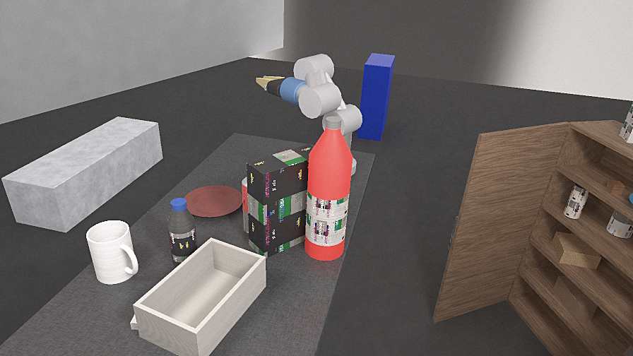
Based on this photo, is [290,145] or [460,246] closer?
[290,145]

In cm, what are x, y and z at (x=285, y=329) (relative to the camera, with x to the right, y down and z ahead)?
(-5.6, 27.0, 76.5)

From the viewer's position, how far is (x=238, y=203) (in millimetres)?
1096

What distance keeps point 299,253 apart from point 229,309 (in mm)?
252

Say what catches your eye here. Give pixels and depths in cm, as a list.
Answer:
- plate [213, 200]: 111.5 cm
- bottle [328, 193]: 85.3 cm
- mug [112, 252]: 80.9 cm
- bin [200, 297]: 81.8 cm

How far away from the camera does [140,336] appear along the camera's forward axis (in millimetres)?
733

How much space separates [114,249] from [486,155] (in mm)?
1131

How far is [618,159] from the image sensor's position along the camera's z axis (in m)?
1.540

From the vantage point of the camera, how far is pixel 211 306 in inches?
31.46

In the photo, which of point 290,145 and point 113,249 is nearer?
point 113,249

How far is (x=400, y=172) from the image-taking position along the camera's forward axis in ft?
9.581

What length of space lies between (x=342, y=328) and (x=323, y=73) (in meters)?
1.042

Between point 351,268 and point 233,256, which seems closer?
point 233,256

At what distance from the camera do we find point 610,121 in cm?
152.9

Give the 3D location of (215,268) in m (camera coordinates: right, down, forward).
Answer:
(-0.208, 0.186, 0.888)

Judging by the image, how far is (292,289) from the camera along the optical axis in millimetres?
852

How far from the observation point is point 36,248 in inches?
80.73

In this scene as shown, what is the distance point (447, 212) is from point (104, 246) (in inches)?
81.63
